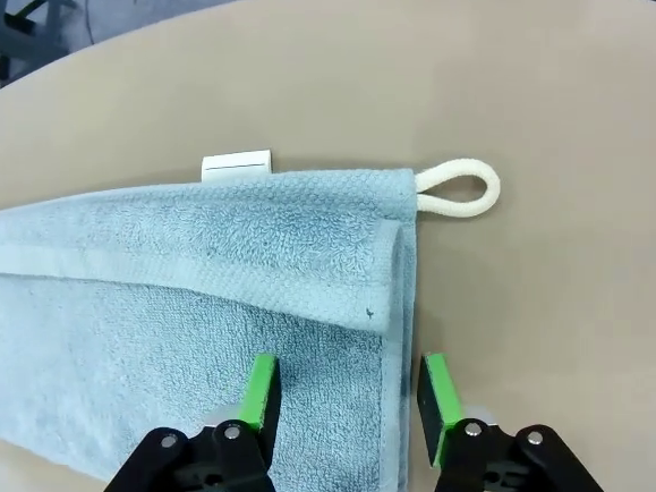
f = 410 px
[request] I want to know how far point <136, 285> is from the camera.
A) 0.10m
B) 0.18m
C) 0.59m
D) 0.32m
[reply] B
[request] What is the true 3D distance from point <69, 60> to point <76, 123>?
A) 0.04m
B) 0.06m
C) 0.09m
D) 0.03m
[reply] A
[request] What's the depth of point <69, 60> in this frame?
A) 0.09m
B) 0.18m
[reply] B
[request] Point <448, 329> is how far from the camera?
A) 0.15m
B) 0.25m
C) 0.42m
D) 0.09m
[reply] A
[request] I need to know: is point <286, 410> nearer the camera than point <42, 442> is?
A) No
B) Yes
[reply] B
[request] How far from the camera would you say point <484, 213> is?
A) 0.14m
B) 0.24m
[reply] A
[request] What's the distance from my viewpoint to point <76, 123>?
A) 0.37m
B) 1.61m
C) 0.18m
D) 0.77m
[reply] C
